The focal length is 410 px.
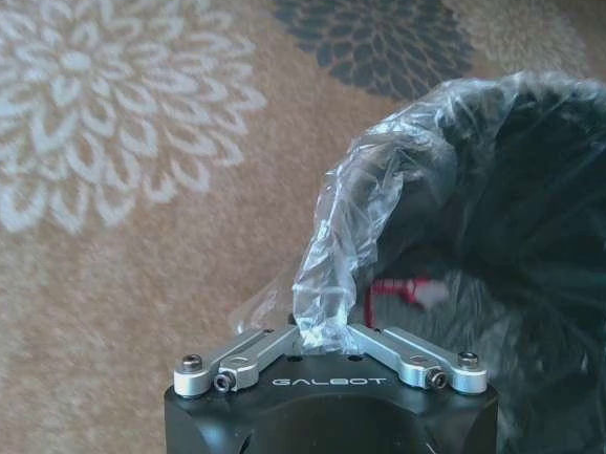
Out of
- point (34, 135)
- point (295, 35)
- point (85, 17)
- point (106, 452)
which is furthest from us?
point (295, 35)

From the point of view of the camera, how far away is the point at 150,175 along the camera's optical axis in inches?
17.61

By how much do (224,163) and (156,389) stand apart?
253 millimetres

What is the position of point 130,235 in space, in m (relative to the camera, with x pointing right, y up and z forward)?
(-0.174, -0.008, 0.413)

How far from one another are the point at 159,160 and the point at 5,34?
236 mm

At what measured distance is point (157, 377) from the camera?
14.45 inches

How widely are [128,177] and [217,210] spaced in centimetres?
10.0

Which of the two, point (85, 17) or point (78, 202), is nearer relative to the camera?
point (78, 202)

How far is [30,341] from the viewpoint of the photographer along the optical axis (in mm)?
348

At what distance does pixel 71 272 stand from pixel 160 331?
10.1 cm

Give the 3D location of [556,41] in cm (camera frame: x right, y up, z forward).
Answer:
(51.6, 37.9, 84.4)

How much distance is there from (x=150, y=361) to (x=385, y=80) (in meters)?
0.509

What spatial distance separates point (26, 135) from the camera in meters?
0.422

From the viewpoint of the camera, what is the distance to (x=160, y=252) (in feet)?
1.364

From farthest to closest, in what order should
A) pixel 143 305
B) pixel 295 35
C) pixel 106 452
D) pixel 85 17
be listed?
pixel 295 35 → pixel 85 17 → pixel 143 305 → pixel 106 452

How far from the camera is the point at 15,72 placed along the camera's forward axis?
1.470ft

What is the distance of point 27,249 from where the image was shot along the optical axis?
377mm

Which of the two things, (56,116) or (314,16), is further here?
(314,16)

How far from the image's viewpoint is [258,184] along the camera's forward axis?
486 millimetres

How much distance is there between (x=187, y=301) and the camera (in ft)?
1.323

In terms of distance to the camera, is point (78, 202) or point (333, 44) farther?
point (333, 44)

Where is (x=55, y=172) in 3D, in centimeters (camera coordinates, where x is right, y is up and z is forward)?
(-25.5, 5.6, 41.6)

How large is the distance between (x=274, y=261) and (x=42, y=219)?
0.764 ft
